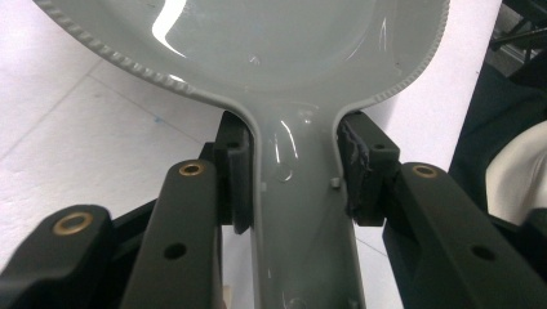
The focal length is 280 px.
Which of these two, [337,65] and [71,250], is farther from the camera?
[337,65]

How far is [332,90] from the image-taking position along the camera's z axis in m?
0.11

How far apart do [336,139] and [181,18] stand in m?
0.07

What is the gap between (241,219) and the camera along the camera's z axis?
3.36 inches

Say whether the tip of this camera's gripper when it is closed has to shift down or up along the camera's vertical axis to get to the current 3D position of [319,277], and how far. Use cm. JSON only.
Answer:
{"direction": "down", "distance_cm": 4.0}

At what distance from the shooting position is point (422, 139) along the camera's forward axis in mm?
172

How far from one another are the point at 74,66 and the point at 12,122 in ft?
0.13

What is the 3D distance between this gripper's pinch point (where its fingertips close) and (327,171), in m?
0.02

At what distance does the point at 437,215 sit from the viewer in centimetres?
6.2

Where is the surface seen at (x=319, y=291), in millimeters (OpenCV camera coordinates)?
(13, 38, 78)

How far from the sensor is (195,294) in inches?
1.77

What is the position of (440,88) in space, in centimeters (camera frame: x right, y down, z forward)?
(11.2, -4.5, 18.7)

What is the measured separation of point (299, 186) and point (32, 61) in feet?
0.48

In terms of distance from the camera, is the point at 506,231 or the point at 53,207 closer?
the point at 506,231

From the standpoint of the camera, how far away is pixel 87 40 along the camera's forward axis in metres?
0.08

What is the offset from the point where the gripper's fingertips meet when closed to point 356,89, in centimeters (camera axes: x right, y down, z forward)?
(2.8, -2.1, 0.3)

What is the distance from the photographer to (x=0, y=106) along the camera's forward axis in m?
0.13

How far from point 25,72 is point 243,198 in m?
0.13

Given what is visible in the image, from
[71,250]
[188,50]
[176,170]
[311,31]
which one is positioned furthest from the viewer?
[311,31]

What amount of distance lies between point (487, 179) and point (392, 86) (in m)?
0.24

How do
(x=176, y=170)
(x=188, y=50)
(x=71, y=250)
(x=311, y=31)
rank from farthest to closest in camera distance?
(x=311, y=31) → (x=188, y=50) → (x=176, y=170) → (x=71, y=250)

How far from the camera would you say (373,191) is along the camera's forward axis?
83 mm

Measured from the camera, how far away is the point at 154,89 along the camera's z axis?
14.8 cm

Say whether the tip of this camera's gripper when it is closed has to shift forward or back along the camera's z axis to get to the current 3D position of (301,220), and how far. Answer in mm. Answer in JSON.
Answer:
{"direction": "back", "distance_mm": 21}

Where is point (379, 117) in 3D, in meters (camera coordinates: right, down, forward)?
(0.065, -0.023, 0.170)

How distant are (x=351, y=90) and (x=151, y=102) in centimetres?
10.0

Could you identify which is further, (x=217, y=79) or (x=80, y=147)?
(x=80, y=147)
